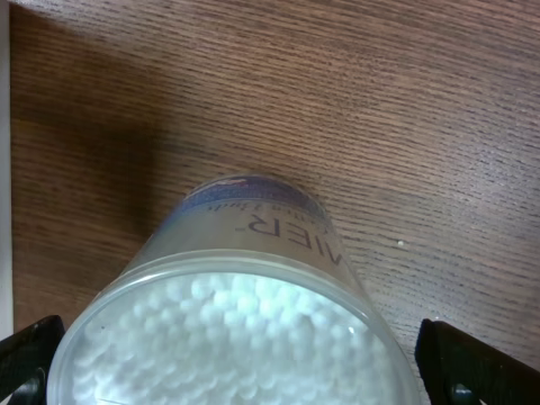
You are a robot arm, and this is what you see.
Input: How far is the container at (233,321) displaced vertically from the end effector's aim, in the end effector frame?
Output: 19mm up
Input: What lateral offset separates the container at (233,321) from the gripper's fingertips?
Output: 3mm left
